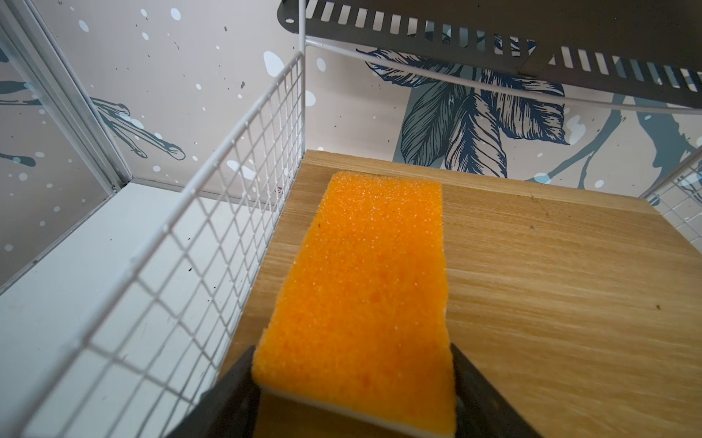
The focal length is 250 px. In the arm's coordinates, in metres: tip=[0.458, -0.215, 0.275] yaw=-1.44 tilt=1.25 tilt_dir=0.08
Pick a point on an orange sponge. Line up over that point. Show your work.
Orange sponge: pixel (354, 353)
Spot straight below the gripper: (347, 356)
Offset right in the picture ≈ 0.001 m
Offset up in the picture ≈ -0.003 m
Picture right, in the arm's axes = (cos(yaw), sin(yaw)) = (cos(-1.44), sin(-1.44)) = (0.130, -0.991)
Picture up, in the arm's axes = (-sin(yaw), cos(yaw)) = (0.991, 0.130)
Move = offset right × picture right + offset up × picture up = 0.001 × (0.130, -0.991) + (-0.003) × (0.991, 0.130) = (-0.003, -0.001) m
New position = tip + move = (0.458, -0.215) + (-0.003, -0.001) = (0.455, -0.216) m
Distance to move = √((-0.003)² + (-0.001)²) = 0.003 m
Lined up already (within 0.02 m)? 0.003 < 0.02, so yes
